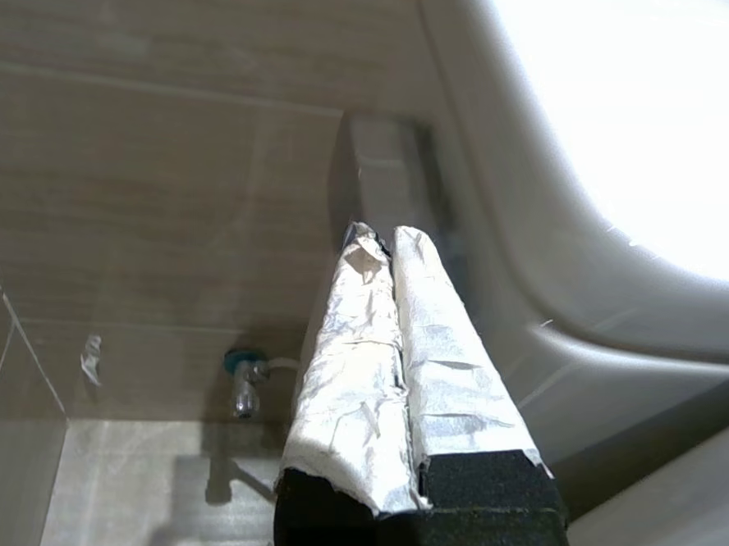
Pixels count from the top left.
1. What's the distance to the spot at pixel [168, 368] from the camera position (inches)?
26.1 in
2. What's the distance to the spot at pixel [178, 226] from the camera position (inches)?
18.0 in
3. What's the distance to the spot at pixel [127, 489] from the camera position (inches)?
28.8 in
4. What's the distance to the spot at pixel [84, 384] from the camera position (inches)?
26.6 in
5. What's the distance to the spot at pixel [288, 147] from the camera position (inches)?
15.9 in
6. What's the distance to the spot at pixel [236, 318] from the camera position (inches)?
23.0 in
